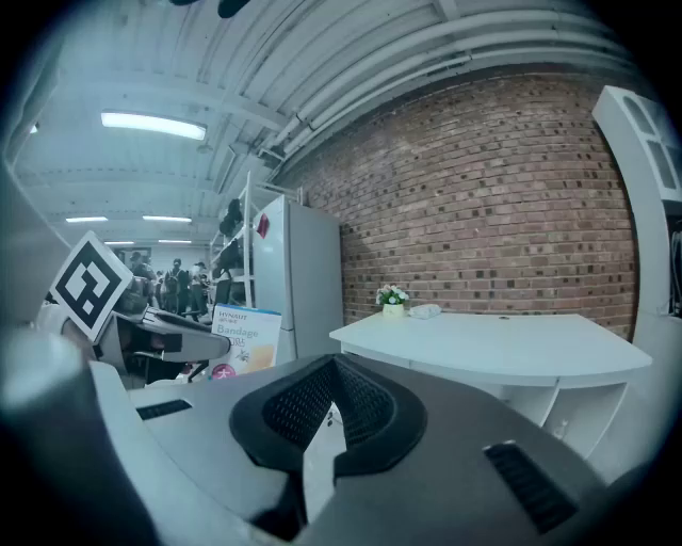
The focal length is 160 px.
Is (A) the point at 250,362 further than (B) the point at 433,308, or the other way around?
(B) the point at 433,308

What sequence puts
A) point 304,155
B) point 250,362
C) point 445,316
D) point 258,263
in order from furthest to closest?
point 304,155 → point 258,263 → point 445,316 → point 250,362

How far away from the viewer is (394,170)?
3.292 ft

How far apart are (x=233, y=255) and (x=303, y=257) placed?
77.6 centimetres

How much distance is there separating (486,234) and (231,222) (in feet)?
6.649

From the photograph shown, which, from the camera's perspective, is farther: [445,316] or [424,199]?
[424,199]

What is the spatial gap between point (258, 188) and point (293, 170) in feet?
2.595

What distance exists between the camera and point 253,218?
1230 mm

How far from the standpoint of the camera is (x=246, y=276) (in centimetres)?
115.5

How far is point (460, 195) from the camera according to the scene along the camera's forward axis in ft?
2.502

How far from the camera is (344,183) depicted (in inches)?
50.51

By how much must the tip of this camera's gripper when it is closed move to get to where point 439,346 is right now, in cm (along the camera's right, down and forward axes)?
(35.5, 20.3, 38.3)

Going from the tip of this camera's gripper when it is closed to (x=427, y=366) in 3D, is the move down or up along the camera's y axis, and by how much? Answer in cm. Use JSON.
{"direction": "down", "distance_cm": 21.7}

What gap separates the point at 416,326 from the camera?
69.9 centimetres

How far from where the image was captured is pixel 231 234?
1.483 meters

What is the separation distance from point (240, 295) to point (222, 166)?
173.2 centimetres

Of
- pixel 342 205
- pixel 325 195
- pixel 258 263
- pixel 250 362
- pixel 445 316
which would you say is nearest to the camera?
pixel 250 362

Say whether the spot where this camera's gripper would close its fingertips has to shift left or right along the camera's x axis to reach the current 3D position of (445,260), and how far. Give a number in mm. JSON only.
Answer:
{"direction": "right", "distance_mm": 628}

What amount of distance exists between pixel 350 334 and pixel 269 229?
803 mm

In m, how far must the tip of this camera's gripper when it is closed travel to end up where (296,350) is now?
0.966

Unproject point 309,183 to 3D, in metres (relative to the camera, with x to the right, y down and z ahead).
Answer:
(-0.336, -0.955, 1.563)

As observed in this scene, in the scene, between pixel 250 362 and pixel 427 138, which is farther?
pixel 427 138

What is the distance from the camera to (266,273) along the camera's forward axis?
101.9 centimetres

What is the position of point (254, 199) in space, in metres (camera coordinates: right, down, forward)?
(-0.800, -0.679, 1.299)

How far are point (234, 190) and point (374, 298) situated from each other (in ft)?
8.313

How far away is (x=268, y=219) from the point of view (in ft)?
3.205

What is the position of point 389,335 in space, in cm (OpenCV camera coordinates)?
(20.4, 26.0, 64.0)
